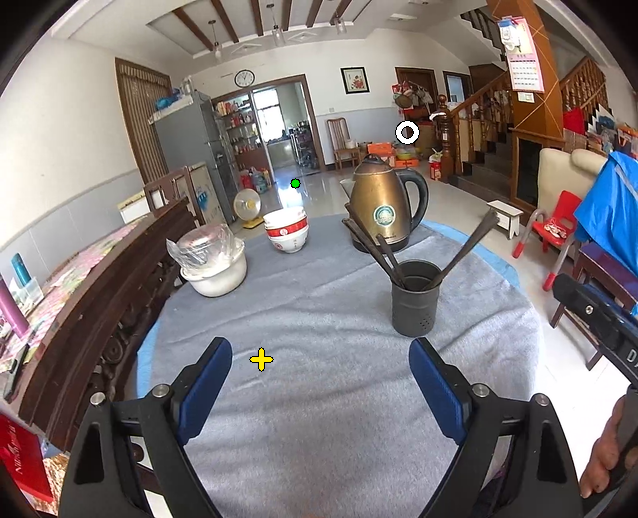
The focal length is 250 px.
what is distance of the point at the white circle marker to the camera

417.7cm

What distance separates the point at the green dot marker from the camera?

412.3cm

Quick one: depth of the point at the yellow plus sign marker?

39.4cm

